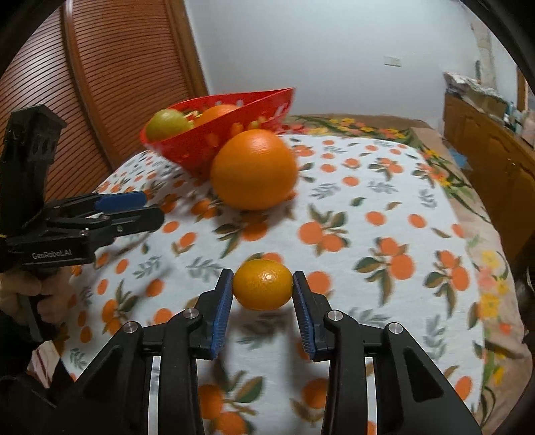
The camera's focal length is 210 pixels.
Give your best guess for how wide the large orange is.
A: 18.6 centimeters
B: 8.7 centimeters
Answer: B
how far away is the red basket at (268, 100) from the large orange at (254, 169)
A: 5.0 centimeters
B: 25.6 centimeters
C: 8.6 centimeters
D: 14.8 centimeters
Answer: C
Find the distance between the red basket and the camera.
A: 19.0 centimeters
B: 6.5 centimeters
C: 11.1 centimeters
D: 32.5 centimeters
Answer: A
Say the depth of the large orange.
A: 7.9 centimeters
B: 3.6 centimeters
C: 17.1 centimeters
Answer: C
